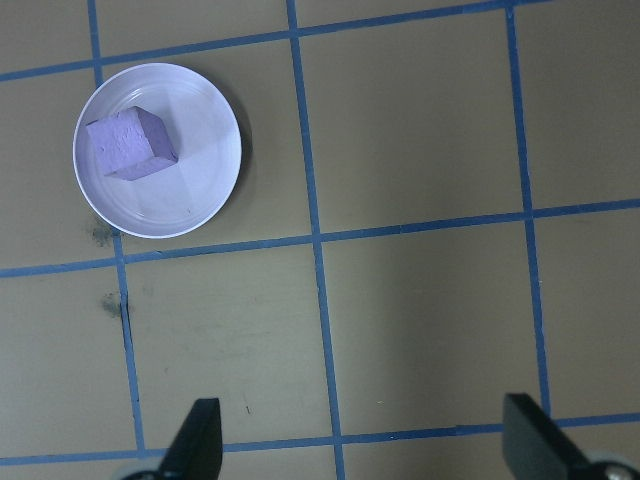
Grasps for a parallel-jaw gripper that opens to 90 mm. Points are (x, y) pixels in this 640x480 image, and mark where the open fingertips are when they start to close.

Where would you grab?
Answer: [[122, 184], [148, 108]]

